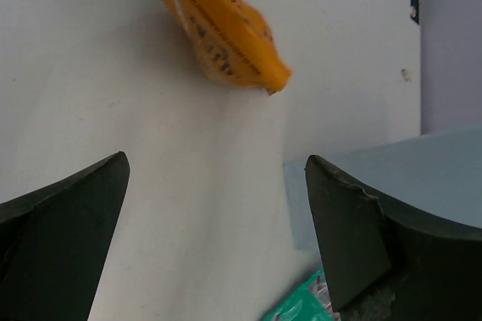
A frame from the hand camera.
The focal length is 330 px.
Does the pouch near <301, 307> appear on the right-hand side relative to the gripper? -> Yes
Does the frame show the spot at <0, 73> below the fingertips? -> No
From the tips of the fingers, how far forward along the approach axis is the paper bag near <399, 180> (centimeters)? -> 7.0
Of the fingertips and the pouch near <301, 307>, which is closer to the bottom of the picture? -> The pouch near <301, 307>
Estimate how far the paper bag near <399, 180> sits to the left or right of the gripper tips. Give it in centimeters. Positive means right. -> 16.0
